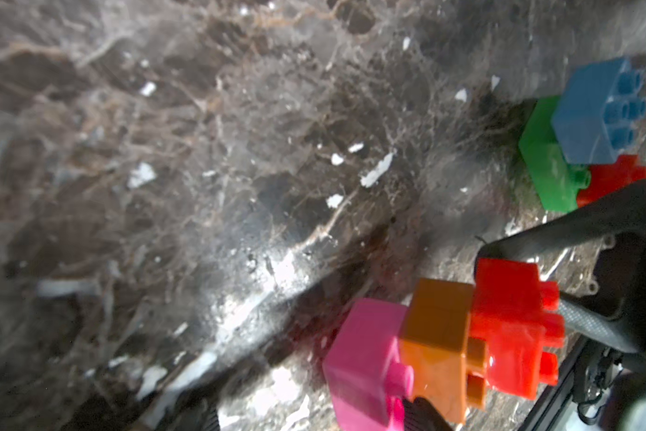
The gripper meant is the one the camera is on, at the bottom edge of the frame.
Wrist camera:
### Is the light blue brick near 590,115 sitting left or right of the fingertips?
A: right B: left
A: right

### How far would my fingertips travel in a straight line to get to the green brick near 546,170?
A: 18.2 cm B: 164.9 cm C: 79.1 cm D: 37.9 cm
A: 18.2 cm

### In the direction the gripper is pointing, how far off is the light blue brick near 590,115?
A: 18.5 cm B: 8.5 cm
B: 8.5 cm

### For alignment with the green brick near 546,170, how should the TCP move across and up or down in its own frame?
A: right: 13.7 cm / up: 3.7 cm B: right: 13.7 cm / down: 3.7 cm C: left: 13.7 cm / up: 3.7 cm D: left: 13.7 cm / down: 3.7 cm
A: right: 13.7 cm / up: 3.7 cm

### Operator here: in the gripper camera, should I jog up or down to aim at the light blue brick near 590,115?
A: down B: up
B: up

